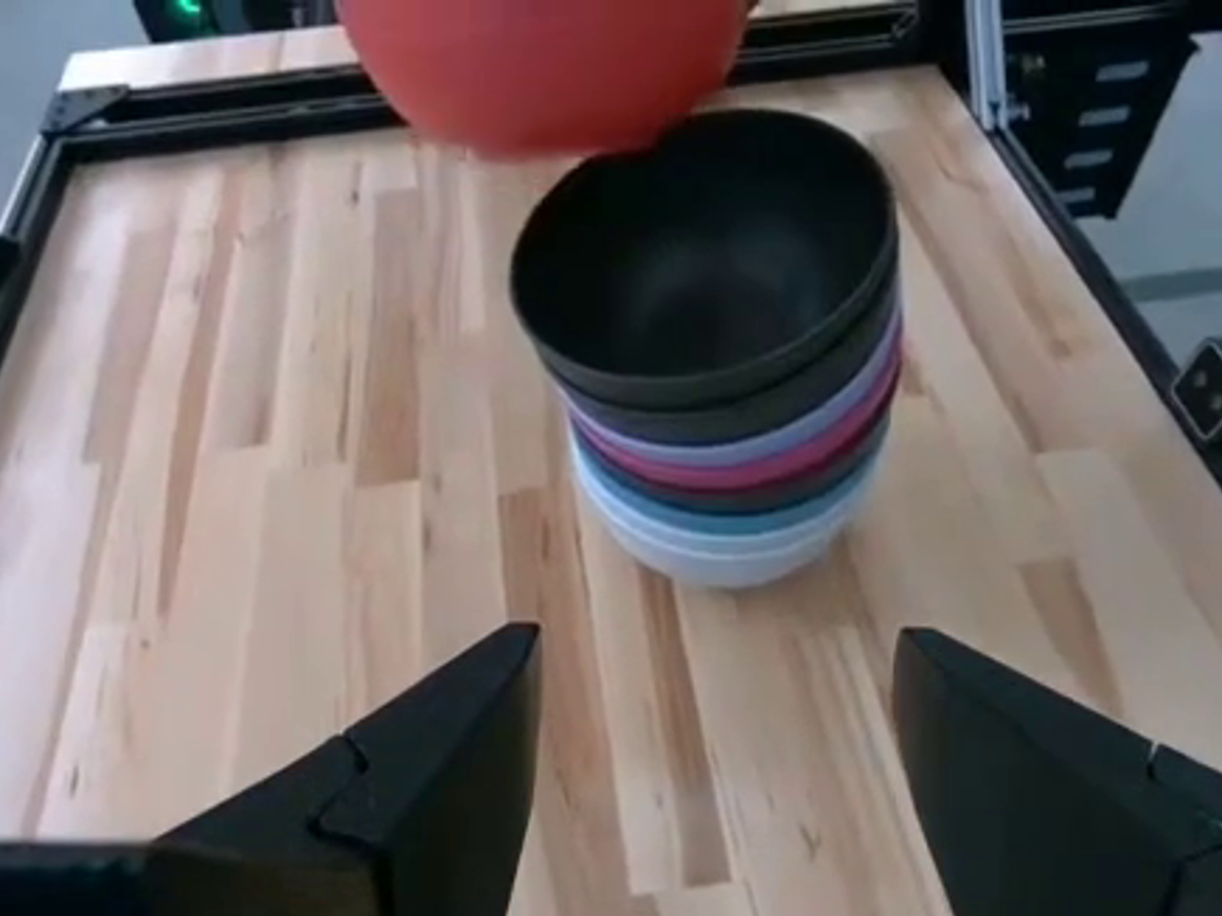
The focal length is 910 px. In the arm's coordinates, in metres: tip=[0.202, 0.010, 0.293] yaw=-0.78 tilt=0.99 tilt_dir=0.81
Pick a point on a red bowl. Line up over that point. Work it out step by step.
Red bowl: pixel (540, 66)
Where the gripper would land: below the picture
Error right in the picture ≈ -0.047 m
Error up in the picture ≈ 0.241 m
Picture right, in the arm's axes = (cos(yaw), sin(yaw)) = (cos(-0.78), sin(-0.78)) = (0.711, -0.703)
Picture up, in the arm's axes = (-sin(yaw), cos(yaw)) = (0.703, 0.711)
Move = error right * picture right + error up * picture up = -0.047 * (0.711, -0.703) + 0.241 * (0.703, 0.711) = (0.136, 0.204) m
Target = tip + move = (0.202, 0.010) + (0.136, 0.204) = (0.338, 0.214) m
Length of the move = sqrt(0.136^2 + 0.204^2) = 0.245 m
Lined up to begin with (within 0.02 m)? 0.245 >= 0.02, so no
